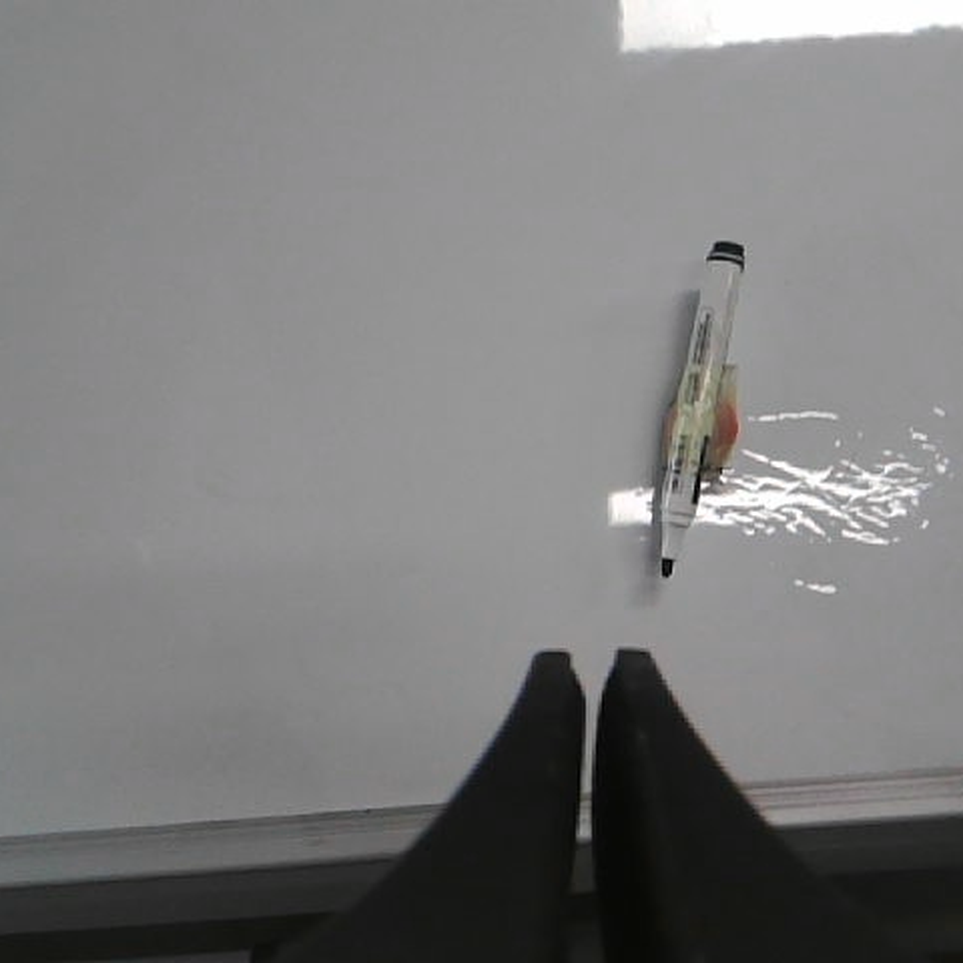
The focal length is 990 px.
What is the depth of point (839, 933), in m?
0.065
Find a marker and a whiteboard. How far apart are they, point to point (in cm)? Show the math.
Marker: pixel (693, 430), depth ~ 38.7 cm
Whiteboard: pixel (322, 281), depth ~ 41.2 cm
Difference across the image ~ 16.4 cm
Depth difference = 41.2 - 38.7 = 2.5 cm
Total distance = sqrt(difference across the image**2 + depth difference**2) = sqrt(16.4**2 + 2.5**2) = 16.6 cm
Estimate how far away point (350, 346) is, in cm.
40.9
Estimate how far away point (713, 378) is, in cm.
39.0
